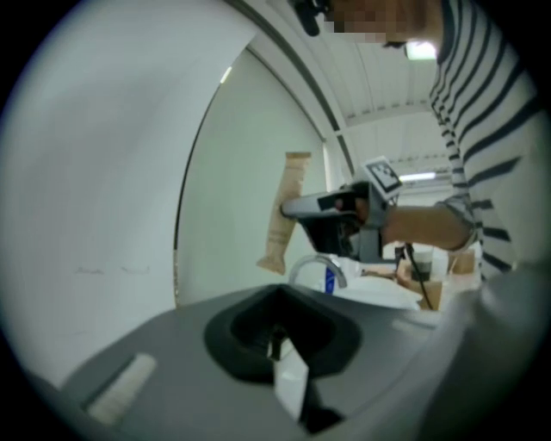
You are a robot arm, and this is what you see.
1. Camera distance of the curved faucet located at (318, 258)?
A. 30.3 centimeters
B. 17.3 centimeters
A
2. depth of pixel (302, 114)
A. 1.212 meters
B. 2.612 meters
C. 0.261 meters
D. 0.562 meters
A
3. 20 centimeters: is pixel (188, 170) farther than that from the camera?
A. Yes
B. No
A
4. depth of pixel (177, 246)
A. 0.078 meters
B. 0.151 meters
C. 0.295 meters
C
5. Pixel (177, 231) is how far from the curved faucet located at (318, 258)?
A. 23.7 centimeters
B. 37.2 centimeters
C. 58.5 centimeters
B
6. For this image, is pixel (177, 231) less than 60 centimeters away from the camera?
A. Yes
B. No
A
